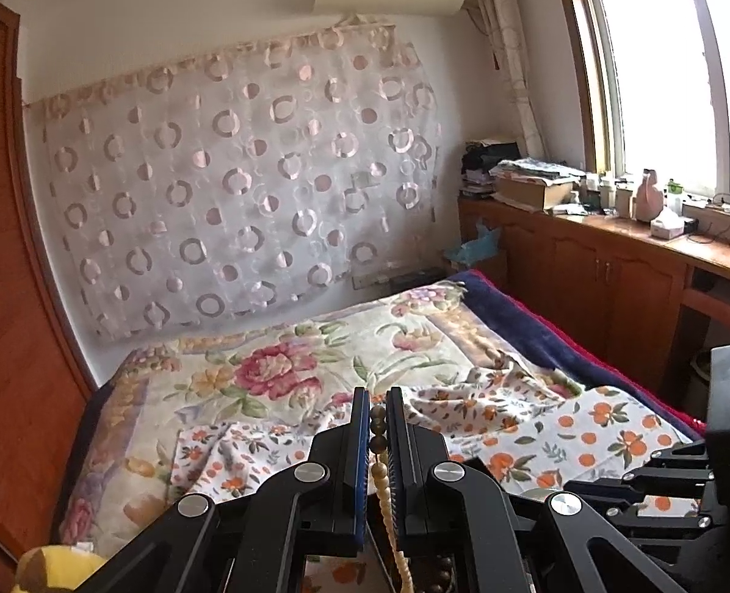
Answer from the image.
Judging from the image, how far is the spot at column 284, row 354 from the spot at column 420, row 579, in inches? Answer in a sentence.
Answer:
The segment joining the spot at column 284, row 354 and the spot at column 420, row 579 has a length of 39.7 in.
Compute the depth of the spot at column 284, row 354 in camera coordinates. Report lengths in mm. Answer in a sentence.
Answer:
The estimated depth of the spot at column 284, row 354 from the camera is 1213 mm.
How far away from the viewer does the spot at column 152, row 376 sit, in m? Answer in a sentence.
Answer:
From where the picture was taken, the spot at column 152, row 376 is about 1.107 m away.
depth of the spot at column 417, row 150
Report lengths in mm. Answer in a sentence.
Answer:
Seen from the camera, the spot at column 417, row 150 lies at a depth of 2075 mm.
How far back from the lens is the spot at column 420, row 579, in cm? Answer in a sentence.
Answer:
The spot at column 420, row 579 lies at roughly 25.7 cm from the camera.
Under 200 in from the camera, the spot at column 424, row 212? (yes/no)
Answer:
Yes.
